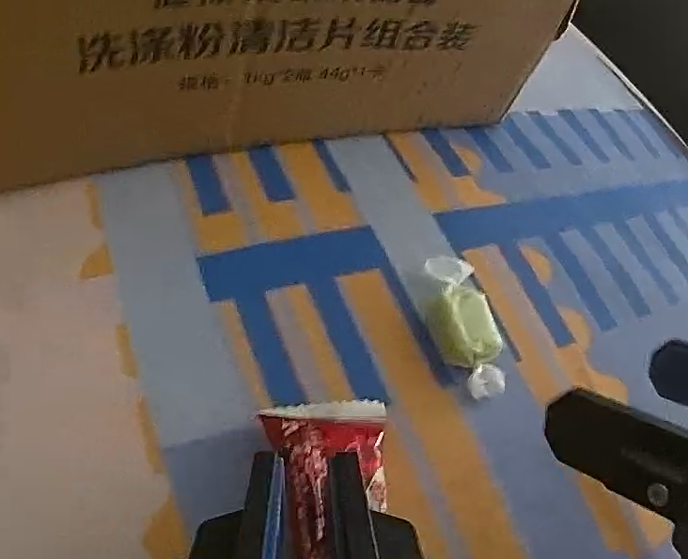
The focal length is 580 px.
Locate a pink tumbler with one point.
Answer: No pink tumbler visible.
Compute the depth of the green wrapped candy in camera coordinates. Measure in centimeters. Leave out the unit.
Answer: 17
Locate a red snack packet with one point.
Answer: [312, 512]
